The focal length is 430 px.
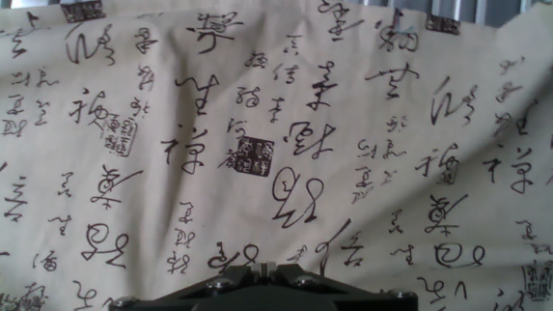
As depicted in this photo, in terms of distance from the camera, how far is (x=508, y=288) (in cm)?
36.1

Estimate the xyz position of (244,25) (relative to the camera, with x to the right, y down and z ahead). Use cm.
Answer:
(-2.7, -11.0, 36.7)

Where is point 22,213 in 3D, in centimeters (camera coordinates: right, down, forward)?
(-20.4, 4.7, 35.0)

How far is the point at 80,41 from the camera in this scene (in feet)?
1.175

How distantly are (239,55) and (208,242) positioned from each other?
0.515ft

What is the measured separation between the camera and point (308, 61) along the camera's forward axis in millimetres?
367

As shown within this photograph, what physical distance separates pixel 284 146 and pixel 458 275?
0.177 metres

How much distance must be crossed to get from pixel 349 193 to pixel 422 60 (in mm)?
128

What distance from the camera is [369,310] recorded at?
11.5 centimetres

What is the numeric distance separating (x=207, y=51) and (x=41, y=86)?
0.455 ft

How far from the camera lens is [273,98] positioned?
364mm

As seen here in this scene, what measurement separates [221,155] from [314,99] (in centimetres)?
9.0

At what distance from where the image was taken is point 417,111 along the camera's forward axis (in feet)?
1.206

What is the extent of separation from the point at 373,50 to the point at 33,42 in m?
0.280

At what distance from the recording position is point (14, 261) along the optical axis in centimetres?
34.6

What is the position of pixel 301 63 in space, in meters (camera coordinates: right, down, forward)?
(0.021, -0.078, 0.366)

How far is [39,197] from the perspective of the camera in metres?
0.352

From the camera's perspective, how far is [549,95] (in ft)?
1.228
